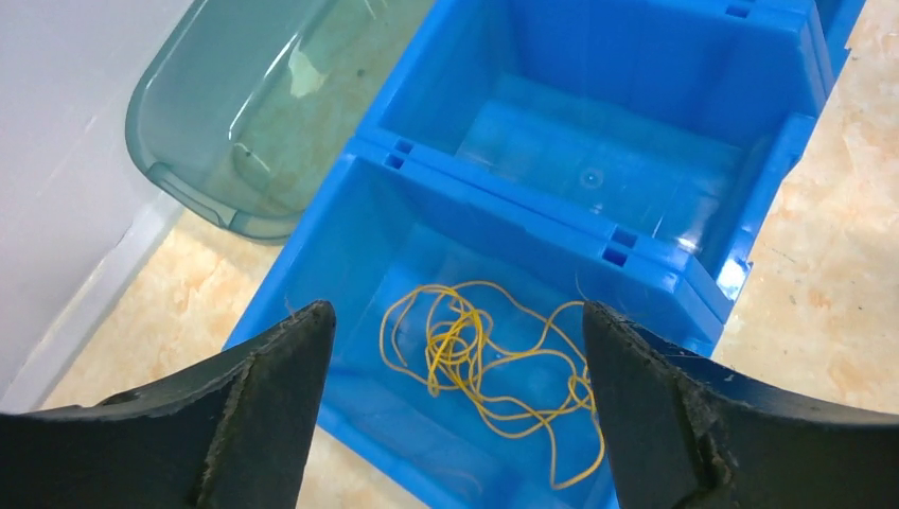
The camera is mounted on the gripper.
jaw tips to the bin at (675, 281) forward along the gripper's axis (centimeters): 5
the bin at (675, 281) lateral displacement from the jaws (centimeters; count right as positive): 10
